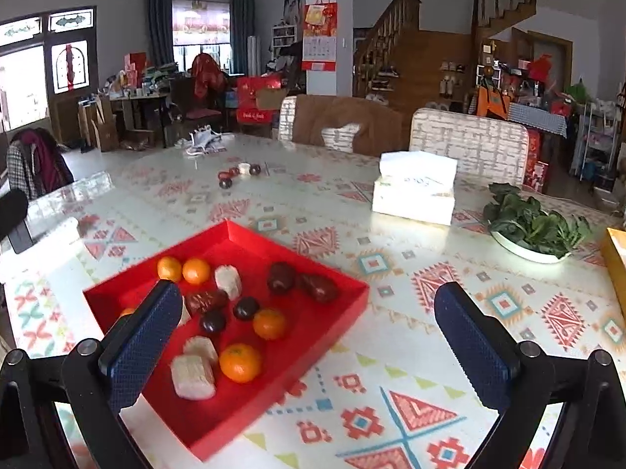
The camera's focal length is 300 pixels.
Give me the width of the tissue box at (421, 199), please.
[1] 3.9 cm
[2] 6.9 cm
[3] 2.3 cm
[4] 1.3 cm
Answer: 2
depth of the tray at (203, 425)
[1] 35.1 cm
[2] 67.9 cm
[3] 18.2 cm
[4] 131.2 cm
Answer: 3
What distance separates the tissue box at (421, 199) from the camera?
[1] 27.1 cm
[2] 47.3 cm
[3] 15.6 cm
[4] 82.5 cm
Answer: 2
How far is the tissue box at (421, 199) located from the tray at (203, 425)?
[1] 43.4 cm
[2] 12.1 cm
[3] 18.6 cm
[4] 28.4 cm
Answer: 1
